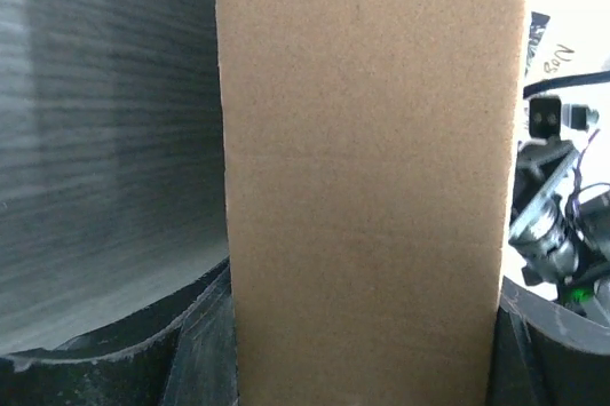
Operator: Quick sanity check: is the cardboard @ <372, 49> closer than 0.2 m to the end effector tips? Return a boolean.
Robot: true
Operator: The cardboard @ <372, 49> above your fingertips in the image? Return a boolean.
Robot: true
